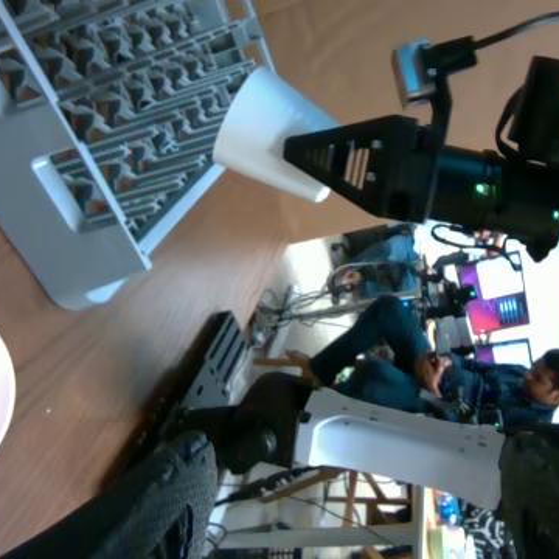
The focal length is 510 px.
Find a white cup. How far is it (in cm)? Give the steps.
Position in the image: (270, 115)
Opposite edges: (265, 182), (302, 96)
Span in the image = sqrt((302 - 265)^2 + (182 - 96)^2) = 94 px
Physical span ≈ 6.4 cm
Distance = focal length * physical span / span in the image = 510 * 6.4 / 94 = 34.7 cm
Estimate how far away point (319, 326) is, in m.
2.692
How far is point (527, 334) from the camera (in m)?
3.170
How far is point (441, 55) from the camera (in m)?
0.347
